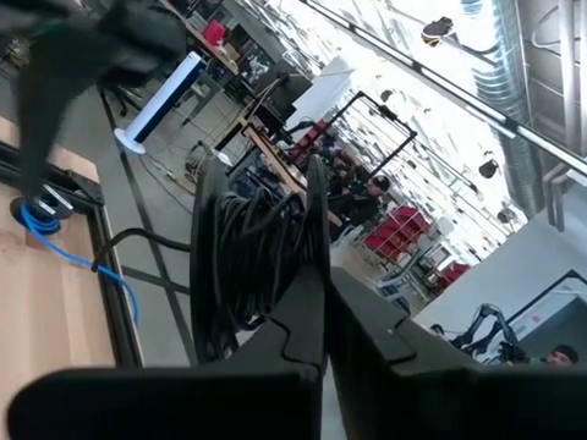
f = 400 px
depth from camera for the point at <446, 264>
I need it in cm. 471.0
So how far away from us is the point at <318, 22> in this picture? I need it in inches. 184.4
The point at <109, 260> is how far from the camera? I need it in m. 0.560
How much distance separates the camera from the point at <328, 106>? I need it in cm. 363.5
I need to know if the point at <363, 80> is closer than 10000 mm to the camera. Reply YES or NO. YES.
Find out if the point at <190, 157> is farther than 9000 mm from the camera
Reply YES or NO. NO.
